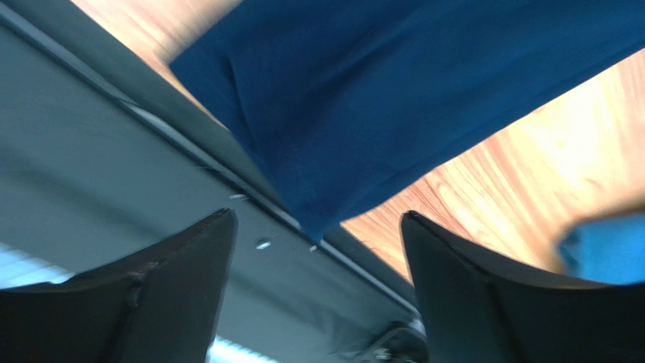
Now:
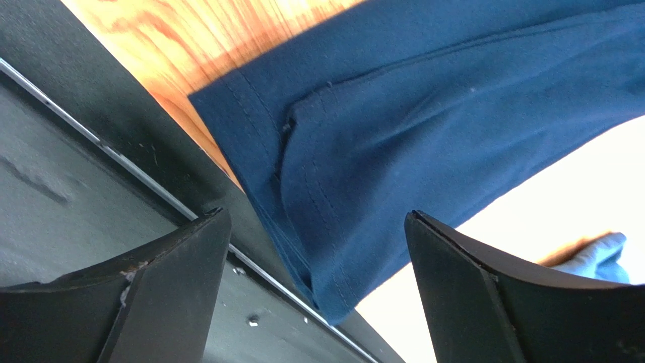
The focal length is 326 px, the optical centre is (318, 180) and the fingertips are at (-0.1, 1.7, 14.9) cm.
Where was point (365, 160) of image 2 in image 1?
[318, 94]
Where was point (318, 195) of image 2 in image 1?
[279, 127]
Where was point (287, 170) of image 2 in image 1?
[245, 110]
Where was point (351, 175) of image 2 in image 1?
[307, 109]
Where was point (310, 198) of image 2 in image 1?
[275, 130]
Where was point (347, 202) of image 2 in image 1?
[308, 131]
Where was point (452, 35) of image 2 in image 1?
out of view
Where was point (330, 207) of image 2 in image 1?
[290, 137]
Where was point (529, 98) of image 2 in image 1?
[501, 18]
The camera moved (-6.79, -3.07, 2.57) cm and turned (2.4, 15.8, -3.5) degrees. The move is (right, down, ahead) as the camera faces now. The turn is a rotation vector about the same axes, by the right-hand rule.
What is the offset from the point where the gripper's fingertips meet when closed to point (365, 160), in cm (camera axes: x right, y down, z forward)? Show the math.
Same point in image 1: (318, 94)
Lens distortion: small
Without the rotation = (318, 94) rotated by (-2.4, -15.8, 3.5) degrees = (231, 103)
Shift in x = 231 - 365 = -134 px
Pixels from centre = 231 - 318 = -87 px
Depth = (focal length · move right - pixels from centre · move ahead) / shift = (326 · (-6.79) - (-87) · 2.57) / (-134) = (-2213.54 - (-223.59)) / (-134) = -1989.95 / (-134) = 14.9 cm
Right of the camera = (x - centre x) · depth / focal length = (365 - 318) · 14.9 / 326 = 2.1 cm
Down from the camera = (y - centre y) · depth / focal length = (160 - 180) · 14.9 / 326 = -0.9 cm
Offset = (right, down, depth) - fingertips = (2.1, -0.9, 14.9) - (-0.1, 1.7, 14.9) = (2.2, -2.6, 0.0) cm
Is that point where the fingertips would close? no
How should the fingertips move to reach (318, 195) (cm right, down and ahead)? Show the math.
Same point in image 1: (279, 127)
Lens distortion: small
Without the rotation = (279, 127) rotated by (-2.4, -15.8, 3.5) degrees = (186, 132)
Shift in x = 186 - 318 = -132 px
Pixels from centre = 186 - 318 = -132 px
Depth = (focal length · move right - pixels from centre · move ahead) / shift = (326 · (-6.79) - (-132) · 2.57) / (-132) = (-2213.54 - (-339.24)) / (-132) = -1874.3 / (-132) = 14.2 cm
Right of the camera = (x - centre x) · depth / focal length = (318 - 318) · 14.2 / 326 = 0.0 cm
Down from the camera = (y - centre y) · depth / focal length = (195 - 180) · 14.2 / 326 = 0.7 cm
Offset = (right, down, depth) - fingertips = (0.0, 0.7, 14.2) - (-0.1, 1.7, 14.9) = (0.1, -1.0, -0.7) cm
Is that point where the fingertips would close? maybe
